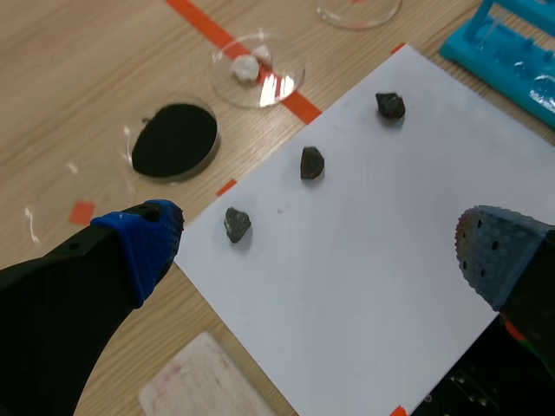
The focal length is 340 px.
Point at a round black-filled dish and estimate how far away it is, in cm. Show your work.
Position in the image: (176, 145)
Edges: (136, 141), (218, 141)
Apparent size = 218 − 136 = 82 px
Actual size ≈ 7.6 cm
Distance = focal length × actual size / apparent size = 340 × 7.6 / 82 = 31.5 cm
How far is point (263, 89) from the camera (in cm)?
31.9
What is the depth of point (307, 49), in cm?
33.3
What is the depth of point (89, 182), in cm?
29.4
